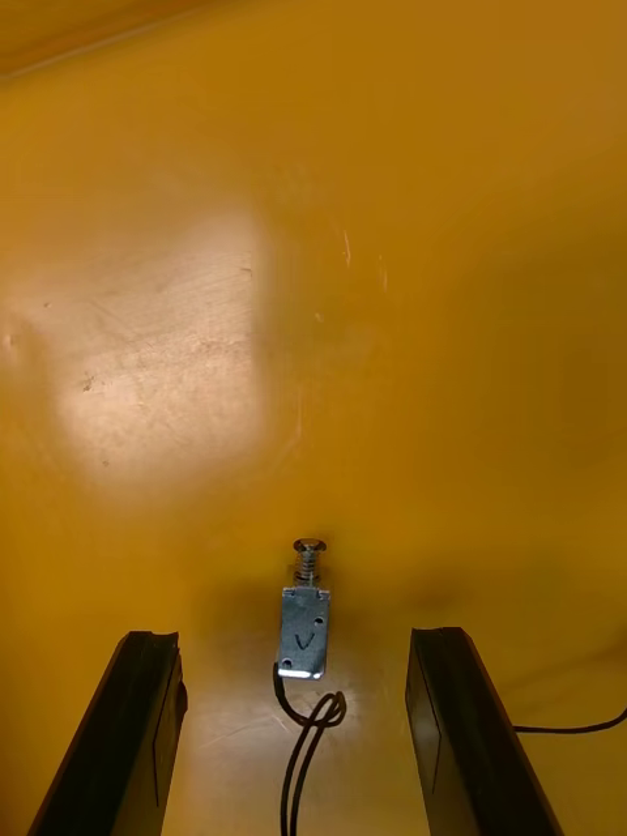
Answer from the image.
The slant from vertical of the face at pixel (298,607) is 87°.
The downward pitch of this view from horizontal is 80°.
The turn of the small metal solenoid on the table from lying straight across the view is 87°.
